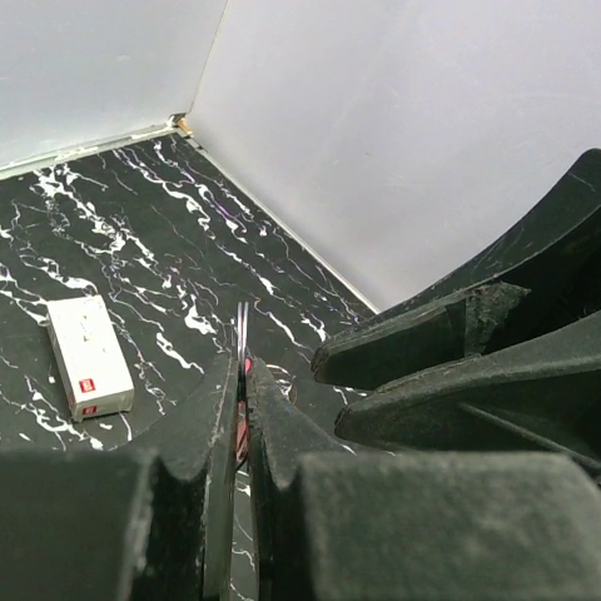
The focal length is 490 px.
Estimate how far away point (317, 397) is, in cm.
56.5
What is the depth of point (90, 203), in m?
0.617
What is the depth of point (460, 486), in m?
0.032
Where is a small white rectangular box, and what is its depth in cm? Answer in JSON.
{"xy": [97, 378], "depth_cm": 43.8}
